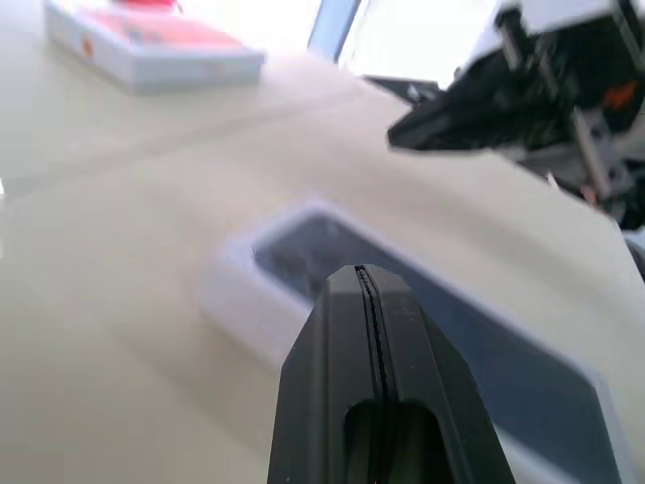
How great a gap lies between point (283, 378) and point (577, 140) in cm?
18.8

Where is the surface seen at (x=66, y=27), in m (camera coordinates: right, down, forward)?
(-0.185, -0.155, 0.279)

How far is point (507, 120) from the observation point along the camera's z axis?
0.189 m

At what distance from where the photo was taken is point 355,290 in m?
0.079

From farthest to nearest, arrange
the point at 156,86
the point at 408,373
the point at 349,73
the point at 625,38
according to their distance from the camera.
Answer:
the point at 349,73 > the point at 156,86 > the point at 625,38 > the point at 408,373

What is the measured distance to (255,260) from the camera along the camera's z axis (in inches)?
5.76

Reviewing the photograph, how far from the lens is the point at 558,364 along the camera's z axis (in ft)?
0.569

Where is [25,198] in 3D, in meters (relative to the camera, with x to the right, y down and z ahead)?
(-0.133, -0.020, 0.174)

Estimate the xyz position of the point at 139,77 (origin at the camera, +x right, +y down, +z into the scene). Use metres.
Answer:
(-0.140, -0.127, 0.297)

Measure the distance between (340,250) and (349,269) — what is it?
0.088m

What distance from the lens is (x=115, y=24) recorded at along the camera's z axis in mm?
293

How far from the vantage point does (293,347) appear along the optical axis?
71 mm

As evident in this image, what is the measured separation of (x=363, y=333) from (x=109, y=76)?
12.14 inches

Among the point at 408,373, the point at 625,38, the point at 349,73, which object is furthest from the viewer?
the point at 349,73

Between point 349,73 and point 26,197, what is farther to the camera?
point 349,73

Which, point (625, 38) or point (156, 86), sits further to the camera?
point (156, 86)

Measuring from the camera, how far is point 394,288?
0.080 meters

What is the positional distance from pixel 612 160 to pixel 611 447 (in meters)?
0.123

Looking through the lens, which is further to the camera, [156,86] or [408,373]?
[156,86]

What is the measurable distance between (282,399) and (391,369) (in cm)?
1.7

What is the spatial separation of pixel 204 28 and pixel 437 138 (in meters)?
0.296

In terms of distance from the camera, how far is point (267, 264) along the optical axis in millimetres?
147

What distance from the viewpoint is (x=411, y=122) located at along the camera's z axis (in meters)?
0.207
